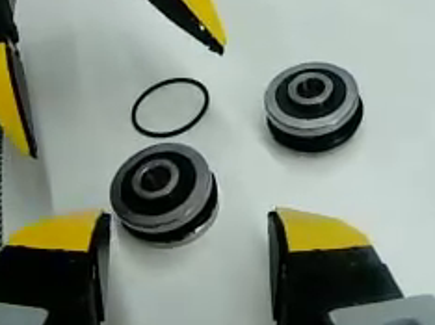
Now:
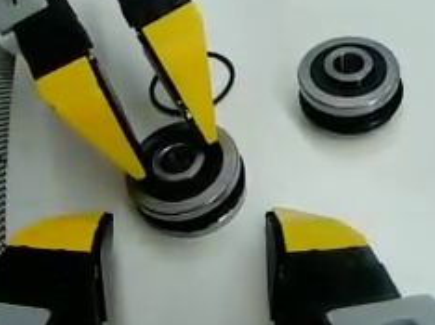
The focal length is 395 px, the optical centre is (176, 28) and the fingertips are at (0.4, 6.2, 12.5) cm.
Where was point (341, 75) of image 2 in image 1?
[303, 99]
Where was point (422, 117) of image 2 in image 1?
[392, 129]
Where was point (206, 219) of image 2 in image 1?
[183, 231]
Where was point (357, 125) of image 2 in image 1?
[321, 143]
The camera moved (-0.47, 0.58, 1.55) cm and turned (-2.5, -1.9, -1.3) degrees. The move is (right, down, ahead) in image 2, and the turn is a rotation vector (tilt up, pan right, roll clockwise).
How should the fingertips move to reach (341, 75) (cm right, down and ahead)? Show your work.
Match in image 1: (303, 99)
Lens distortion: too large to triangulate
Estimated depth ≈ 13.9 cm
Right of the camera ≈ 6.2 cm
Down from the camera ≈ 1.8 cm
From the fingertips = (right, down, depth) − fingertips = (6.2, 1.8, 13.9) − (0.4, 6.2, 12.5) = (5.8, -4.4, 1.4) cm
Between the fingers? no
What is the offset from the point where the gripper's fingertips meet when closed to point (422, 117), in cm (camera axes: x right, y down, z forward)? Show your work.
Match in image 1: (392, 129)
Lens distortion: too large to triangulate
Estimated depth ≈ 13.2 cm
Right of the camera ≈ 9.8 cm
Down from the camera ≈ 3.6 cm
From the fingertips = (right, down, depth) − fingertips = (9.8, 3.6, 13.2) − (0.4, 6.2, 12.5) = (9.4, -2.6, 0.7) cm
Between the fingers? no
